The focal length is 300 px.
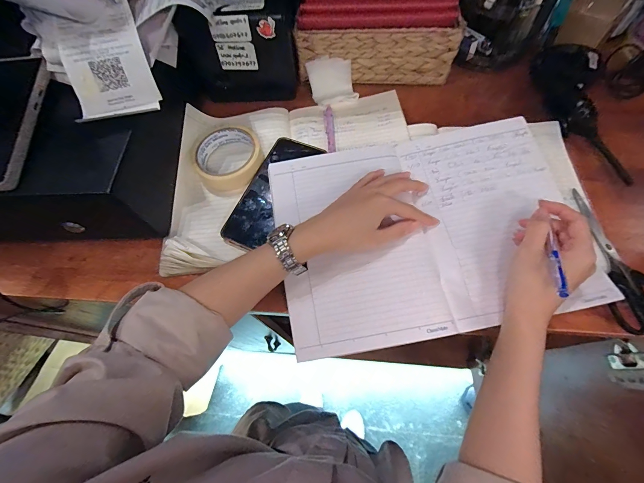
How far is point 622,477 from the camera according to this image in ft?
1.434

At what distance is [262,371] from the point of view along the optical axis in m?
1.243

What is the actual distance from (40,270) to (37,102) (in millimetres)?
204

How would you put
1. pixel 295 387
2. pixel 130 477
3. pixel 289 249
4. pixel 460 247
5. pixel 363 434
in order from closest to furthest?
1. pixel 130 477
2. pixel 289 249
3. pixel 460 247
4. pixel 363 434
5. pixel 295 387

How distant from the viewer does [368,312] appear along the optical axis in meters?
0.325

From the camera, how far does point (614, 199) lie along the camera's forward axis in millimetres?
387

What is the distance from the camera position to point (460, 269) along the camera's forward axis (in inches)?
13.13

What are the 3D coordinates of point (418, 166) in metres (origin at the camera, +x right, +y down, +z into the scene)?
(0.126, -0.098, 0.387)

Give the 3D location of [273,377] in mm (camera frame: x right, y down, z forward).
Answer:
(-202, 568, 1243)

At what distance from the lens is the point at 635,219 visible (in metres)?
0.374

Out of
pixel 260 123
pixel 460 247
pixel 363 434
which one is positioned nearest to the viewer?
pixel 460 247

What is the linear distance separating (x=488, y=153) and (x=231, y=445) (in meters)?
0.430

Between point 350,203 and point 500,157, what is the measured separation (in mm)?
212

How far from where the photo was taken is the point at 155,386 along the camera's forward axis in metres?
0.242

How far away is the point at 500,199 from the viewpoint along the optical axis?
1.165 feet

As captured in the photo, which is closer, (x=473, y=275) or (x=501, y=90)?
(x=473, y=275)

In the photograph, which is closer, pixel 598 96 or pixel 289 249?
pixel 289 249

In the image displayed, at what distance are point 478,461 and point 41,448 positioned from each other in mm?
349

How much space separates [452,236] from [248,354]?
1.117 metres

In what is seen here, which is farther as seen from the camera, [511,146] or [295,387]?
[295,387]

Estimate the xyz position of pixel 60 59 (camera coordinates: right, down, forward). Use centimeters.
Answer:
(-27.2, -19.0, 31.0)

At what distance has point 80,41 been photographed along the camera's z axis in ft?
1.021

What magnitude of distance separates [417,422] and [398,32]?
3.934 ft
